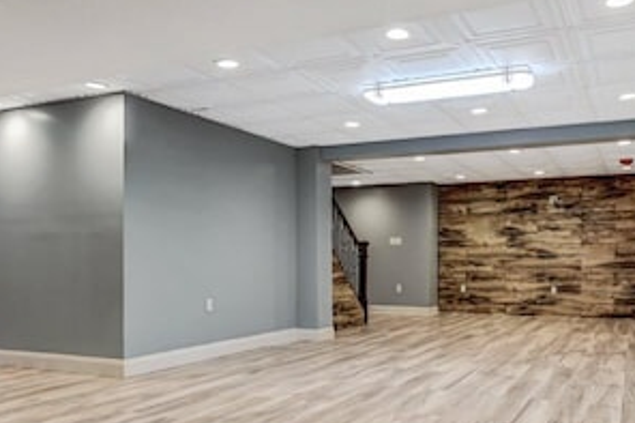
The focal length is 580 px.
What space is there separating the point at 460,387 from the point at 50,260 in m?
4.21

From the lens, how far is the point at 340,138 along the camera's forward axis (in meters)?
7.54

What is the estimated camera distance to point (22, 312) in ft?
20.7

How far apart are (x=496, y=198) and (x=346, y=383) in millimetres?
7375

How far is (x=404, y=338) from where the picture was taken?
797cm

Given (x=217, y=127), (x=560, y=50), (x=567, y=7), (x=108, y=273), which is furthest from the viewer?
(x=217, y=127)

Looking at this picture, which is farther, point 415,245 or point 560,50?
point 415,245

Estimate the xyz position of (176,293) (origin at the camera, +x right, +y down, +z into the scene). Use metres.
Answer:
(-1.41, 0.87, 6.20)

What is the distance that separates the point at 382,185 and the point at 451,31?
8.05 meters

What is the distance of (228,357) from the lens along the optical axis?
6.50 meters

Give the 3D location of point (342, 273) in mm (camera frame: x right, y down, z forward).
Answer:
(495, 1135, 10284)

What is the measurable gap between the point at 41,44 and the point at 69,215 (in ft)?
8.49

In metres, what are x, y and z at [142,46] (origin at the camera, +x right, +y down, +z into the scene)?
(-1.04, -0.99, 3.85)

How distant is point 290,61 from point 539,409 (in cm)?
322

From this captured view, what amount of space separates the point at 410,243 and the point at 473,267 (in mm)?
1355

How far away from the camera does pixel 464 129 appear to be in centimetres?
685

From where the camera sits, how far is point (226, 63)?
4774 mm

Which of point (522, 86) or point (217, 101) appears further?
point (217, 101)

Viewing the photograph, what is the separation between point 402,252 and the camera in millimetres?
11642

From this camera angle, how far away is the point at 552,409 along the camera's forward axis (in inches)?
155

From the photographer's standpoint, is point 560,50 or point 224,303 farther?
point 224,303

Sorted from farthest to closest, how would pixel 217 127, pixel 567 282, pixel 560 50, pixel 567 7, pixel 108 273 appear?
pixel 567 282 → pixel 217 127 → pixel 108 273 → pixel 560 50 → pixel 567 7

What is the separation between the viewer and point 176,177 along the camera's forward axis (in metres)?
6.31
